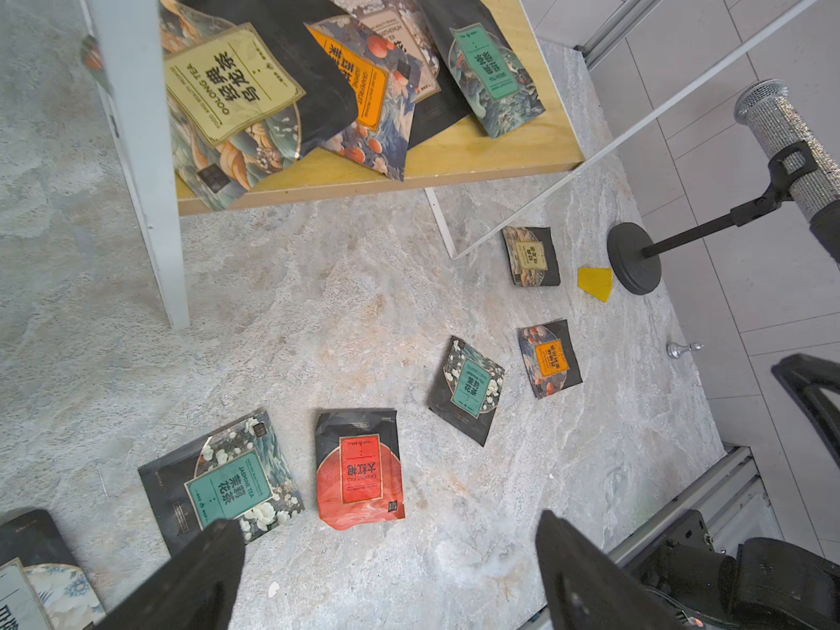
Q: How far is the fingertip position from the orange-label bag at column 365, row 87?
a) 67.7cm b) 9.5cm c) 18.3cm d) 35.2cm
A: c
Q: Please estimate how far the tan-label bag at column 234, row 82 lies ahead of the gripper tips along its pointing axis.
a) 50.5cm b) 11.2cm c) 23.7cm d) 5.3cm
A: b
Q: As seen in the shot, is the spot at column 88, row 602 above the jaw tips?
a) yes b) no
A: b
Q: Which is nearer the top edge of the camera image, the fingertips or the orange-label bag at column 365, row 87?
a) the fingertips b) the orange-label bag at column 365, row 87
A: b
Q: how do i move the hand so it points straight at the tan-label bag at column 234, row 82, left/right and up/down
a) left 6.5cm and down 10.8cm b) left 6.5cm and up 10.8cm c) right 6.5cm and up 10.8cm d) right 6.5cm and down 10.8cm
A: b
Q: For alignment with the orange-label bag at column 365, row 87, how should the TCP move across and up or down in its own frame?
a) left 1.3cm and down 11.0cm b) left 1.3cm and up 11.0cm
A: b
